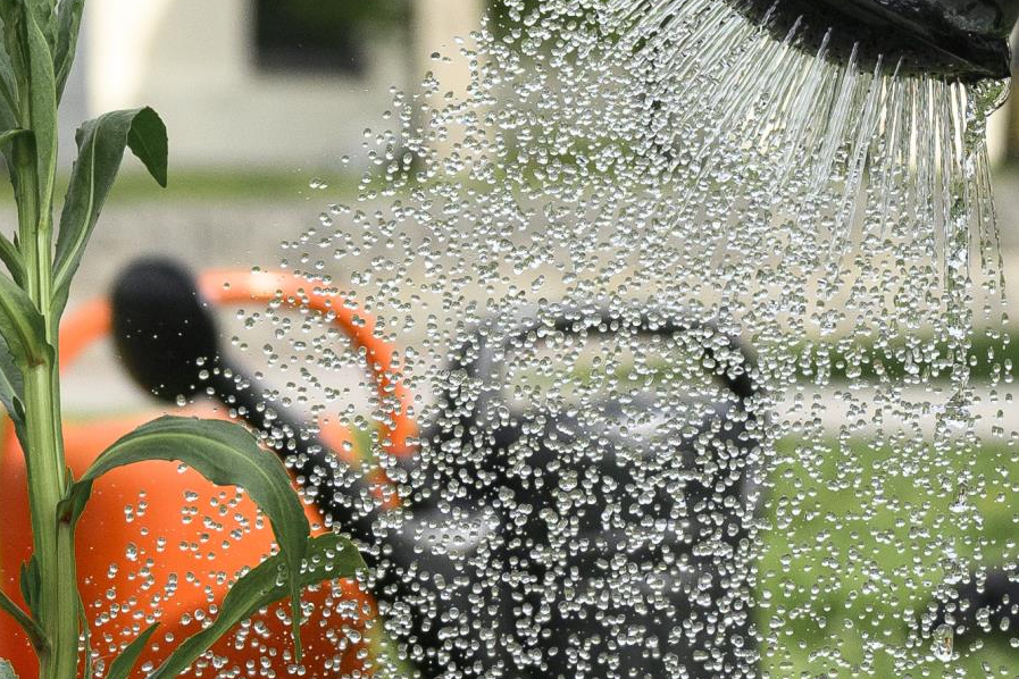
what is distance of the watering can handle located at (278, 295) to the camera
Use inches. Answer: The camera is 79.0in from the watering can handle located at (278, 295).
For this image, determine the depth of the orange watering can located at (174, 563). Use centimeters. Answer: Roughly 203.0cm.
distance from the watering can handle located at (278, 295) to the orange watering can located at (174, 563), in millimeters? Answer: Somewhere around 198mm.
